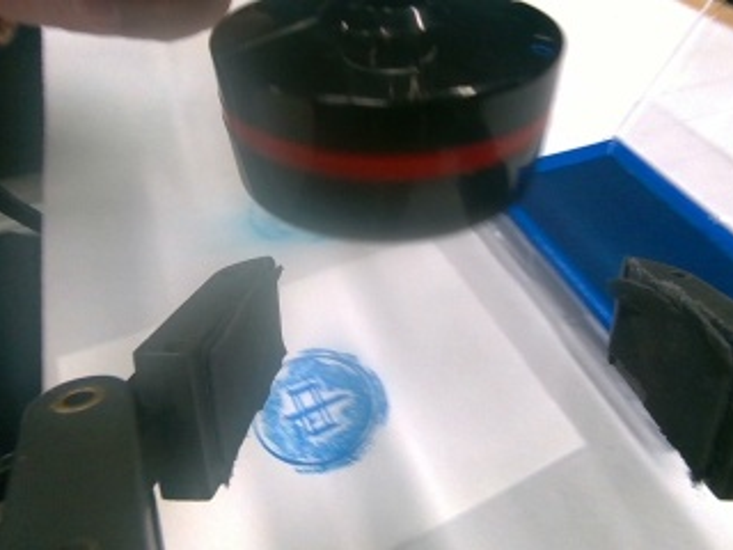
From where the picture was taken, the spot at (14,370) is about 225 mm away.
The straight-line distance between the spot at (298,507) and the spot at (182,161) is 181 mm.
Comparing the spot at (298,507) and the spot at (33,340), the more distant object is the spot at (33,340).
